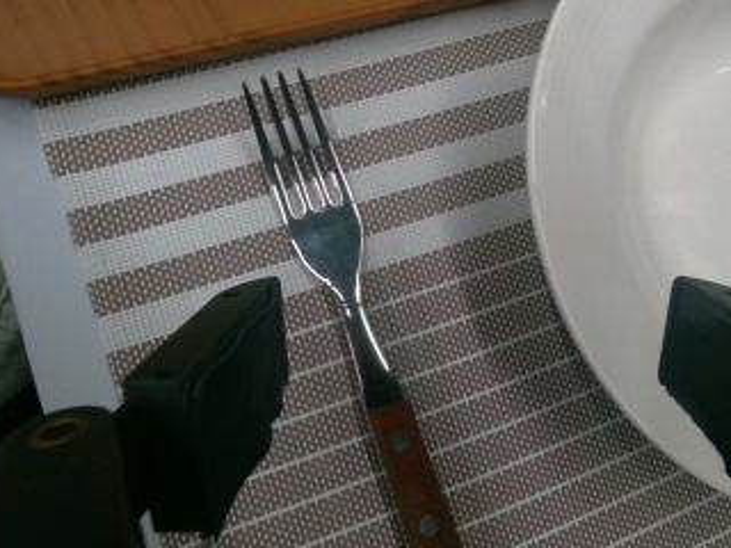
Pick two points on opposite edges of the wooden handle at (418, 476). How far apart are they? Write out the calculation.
Actual size ~ 1.3 cm
Opposite edges: (392, 485), (433, 471)
Size in pixels = sqrt((433 - 392)**2 + (485 - 471)**2) = 43 px
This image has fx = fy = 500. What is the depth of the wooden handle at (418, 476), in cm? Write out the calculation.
Distance = focal length * actual size / size in pixels = 500 * 1.3 / 43 = 15.1 cm
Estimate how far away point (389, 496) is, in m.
0.160
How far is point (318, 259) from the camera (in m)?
0.160
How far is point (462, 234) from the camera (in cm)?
17.0
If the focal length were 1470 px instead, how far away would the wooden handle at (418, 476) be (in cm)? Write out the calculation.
Distance = focal length * actual size / size in pixels = 1470 * 1.3 / 43 = 44.4 cm
